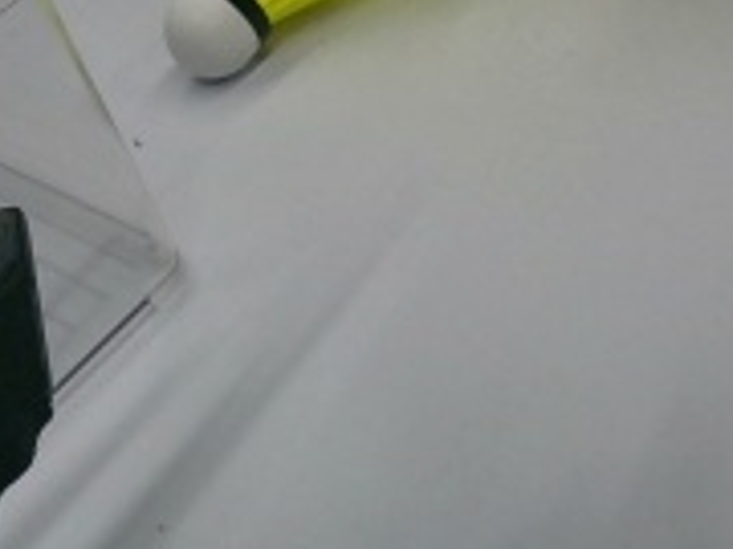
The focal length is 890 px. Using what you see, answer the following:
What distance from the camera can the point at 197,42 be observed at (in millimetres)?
247

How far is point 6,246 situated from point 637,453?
0.108 m

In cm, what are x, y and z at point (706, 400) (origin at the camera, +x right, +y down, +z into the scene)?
(6.0, 2.2, 15.6)

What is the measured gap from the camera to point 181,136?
246 mm

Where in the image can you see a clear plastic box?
(34,10)

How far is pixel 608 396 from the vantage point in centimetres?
16.0

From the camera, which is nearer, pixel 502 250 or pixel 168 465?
pixel 168 465

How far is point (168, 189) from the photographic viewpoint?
231mm

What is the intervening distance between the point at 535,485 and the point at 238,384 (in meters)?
0.064

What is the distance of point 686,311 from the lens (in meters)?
0.170

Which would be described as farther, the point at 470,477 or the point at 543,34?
the point at 543,34

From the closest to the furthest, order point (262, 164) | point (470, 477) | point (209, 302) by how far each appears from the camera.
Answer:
point (470, 477) → point (209, 302) → point (262, 164)

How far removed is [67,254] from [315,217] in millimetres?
60

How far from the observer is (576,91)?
223 mm

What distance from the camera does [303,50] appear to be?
0.863ft

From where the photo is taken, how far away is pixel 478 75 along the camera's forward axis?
0.237 m

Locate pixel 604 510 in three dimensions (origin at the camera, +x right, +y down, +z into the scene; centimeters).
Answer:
(3.9, 3.9, 14.5)
